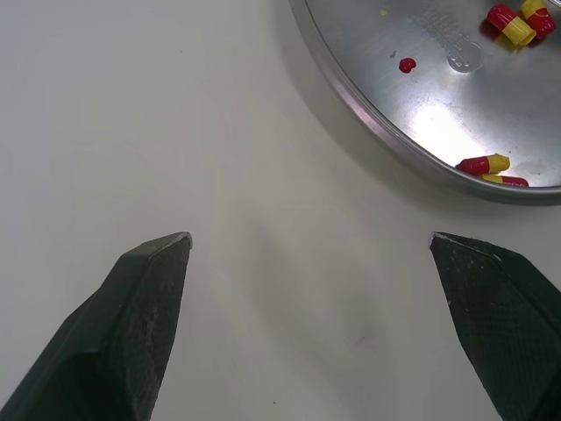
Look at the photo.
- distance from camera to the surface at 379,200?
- 15.3 cm.
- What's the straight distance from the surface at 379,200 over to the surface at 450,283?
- 6.7 cm.
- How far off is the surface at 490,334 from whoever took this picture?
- 7.3 cm.
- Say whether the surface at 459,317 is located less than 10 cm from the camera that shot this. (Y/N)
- Y.
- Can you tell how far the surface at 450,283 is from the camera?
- 9.0 cm.
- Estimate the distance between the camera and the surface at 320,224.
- 15.4 cm.
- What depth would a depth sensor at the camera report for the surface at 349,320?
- 14.3 cm.
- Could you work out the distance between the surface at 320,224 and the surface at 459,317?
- 7.7 cm.
